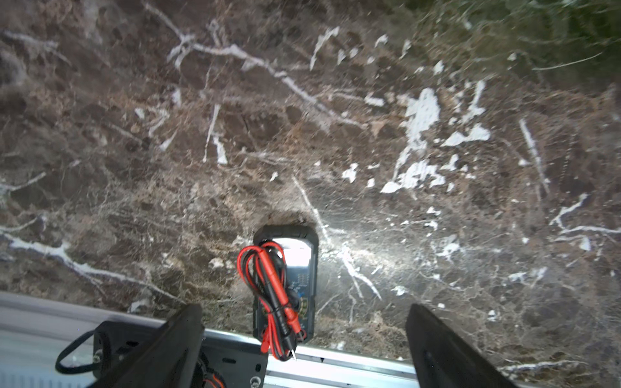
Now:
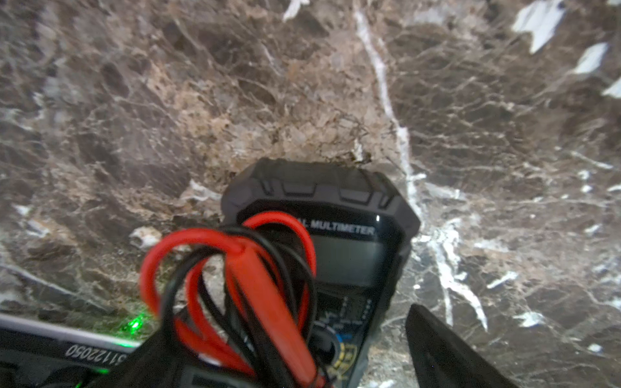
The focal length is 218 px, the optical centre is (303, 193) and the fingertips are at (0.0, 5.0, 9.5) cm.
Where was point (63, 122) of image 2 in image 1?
[191, 218]
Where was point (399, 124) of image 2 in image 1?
[313, 208]
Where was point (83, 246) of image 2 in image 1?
[186, 270]
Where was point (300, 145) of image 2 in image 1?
[279, 218]
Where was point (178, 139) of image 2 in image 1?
[233, 220]
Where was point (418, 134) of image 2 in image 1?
[321, 210]
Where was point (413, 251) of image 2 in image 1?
[331, 258]
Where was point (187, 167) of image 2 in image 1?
[236, 230]
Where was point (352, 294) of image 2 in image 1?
[301, 272]
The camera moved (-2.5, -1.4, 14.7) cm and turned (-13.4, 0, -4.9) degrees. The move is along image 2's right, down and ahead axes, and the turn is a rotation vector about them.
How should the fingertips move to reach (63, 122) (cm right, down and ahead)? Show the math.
Match in image 1: (191, 218)
Lens distortion: small
Corrected for the turn = (191, 218) rotated by (13.4, 0, 4.9) degrees = (191, 157)
Parallax in x = 191 - 63 = 128 px
Pixels from centre = 191 - 303 = -112 px
Depth = (focal length * move right - pixels from centre * move ahead) / parallax = (218 * (-2.5) - (-112) * 14.7) / 128 = (-545 - (-1646.4)) / 128 = 1101.4 / 128 = 8.6 cm
Right of the camera = (x - centre x) * depth / focal length = (63 - 303) * 8.6 / 218 = -9.5 cm
Down from the camera = (y - centre y) * depth / focal length = (122 - 193) * 8.6 / 218 = -2.8 cm
Offset = (right, down, depth) - fingertips = (-9.5, -2.8, 8.6) - (0.0, 5.0, 9.5) = (-9.5, -7.8, -0.9) cm
Would closing now pinch that exact spot? no
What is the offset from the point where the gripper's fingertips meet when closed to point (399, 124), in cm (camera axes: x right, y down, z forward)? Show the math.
Match in image 1: (313, 208)
Lens distortion: small
Corrected for the turn = (313, 208) rotated by (13.4, 0, 4.9) degrees = (314, 158)
Parallax in x = 314 - 399 = -85 px
Pixels from centre = 314 - 303 = 11 px
Depth = (focal length * move right - pixels from centre * move ahead) / parallax = (218 * (-2.5) - 11 * 14.7) / (-85) = (-545 - 161.7) / (-85) = -706.7 / (-85) = 8.3 cm
Right of the camera = (x - centre x) * depth / focal length = (399 - 303) * 8.3 / 218 = 3.7 cm
Down from the camera = (y - centre y) * depth / focal length = (124 - 193) * 8.3 / 218 = -2.6 cm
Offset = (right, down, depth) - fingertips = (3.7, -2.6, 8.3) - (0.0, 5.0, 9.5) = (3.7, -7.6, -1.2) cm
Would closing now pinch that exact spot? no
